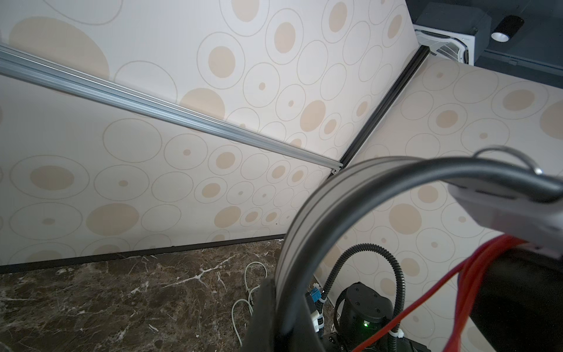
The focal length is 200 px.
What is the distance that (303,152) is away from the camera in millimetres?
696

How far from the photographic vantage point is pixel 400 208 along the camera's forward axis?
0.747 metres

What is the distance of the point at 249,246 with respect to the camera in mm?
819

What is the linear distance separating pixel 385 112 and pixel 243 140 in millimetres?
631

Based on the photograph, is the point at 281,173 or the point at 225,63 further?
the point at 281,173

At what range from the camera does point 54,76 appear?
0.294 metres

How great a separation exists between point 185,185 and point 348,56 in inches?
23.50

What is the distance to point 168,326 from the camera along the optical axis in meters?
0.476

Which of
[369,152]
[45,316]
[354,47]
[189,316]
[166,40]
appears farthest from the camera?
[369,152]

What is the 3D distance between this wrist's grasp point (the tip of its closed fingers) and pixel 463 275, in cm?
12.7

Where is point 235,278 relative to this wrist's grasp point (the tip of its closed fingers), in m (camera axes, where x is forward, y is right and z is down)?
(0.578, -0.148, 0.274)

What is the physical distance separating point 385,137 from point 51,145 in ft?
3.209

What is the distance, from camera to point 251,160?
2.102ft

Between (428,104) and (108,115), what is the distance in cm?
95.6

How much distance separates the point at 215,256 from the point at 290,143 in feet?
1.497

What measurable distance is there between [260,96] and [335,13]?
26.5cm

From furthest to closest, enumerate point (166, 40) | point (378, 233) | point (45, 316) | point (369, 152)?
1. point (369, 152)
2. point (378, 233)
3. point (45, 316)
4. point (166, 40)

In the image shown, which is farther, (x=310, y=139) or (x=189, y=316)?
(x=310, y=139)

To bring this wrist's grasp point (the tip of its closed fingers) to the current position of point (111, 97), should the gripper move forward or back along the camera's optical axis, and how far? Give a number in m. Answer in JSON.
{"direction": "forward", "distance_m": 0.247}

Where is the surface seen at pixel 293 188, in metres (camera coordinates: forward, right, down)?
(0.856, 0.064, 0.050)

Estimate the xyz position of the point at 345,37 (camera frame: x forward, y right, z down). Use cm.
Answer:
(54.7, 18.4, -36.0)

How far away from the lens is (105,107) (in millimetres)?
370

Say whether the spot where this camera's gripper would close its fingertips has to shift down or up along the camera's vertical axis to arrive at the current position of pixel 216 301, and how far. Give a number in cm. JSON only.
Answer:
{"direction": "down", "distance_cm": 29.5}

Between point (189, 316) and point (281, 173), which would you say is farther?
point (281, 173)

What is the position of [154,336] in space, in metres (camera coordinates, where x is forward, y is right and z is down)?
(0.449, -0.284, 0.343)

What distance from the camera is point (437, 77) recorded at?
713 mm

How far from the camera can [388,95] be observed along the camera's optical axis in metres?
0.796
